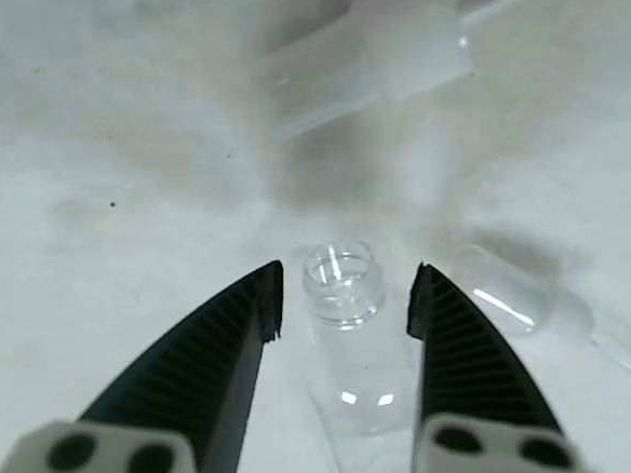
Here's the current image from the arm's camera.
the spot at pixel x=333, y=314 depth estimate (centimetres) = 15.7
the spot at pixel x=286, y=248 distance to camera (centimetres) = 14.5
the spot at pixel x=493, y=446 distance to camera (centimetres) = 7.6
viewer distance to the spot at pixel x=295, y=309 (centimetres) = 15.6
